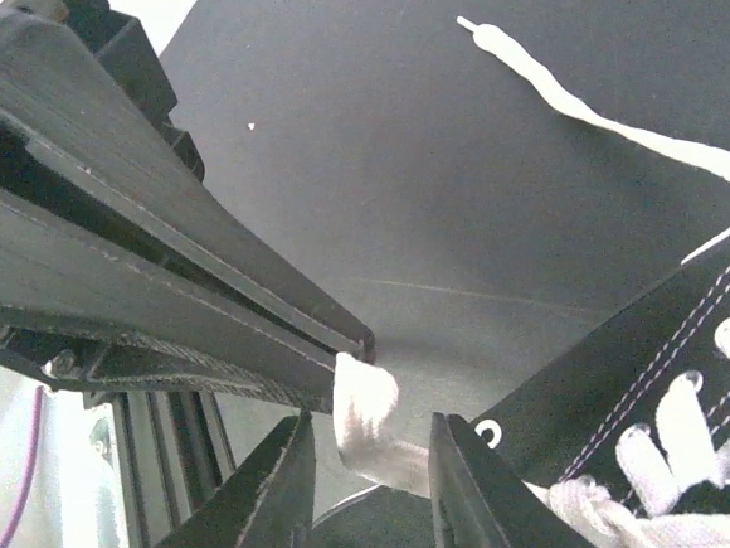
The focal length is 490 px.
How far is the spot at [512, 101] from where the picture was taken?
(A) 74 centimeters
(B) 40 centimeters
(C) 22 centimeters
(C) 22 centimeters
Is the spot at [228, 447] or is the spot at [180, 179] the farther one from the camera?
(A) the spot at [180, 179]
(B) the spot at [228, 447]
(B) the spot at [228, 447]
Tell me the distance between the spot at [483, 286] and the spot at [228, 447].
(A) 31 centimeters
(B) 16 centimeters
(B) 16 centimeters
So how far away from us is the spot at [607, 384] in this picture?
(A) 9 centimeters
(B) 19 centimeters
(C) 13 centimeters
(C) 13 centimeters
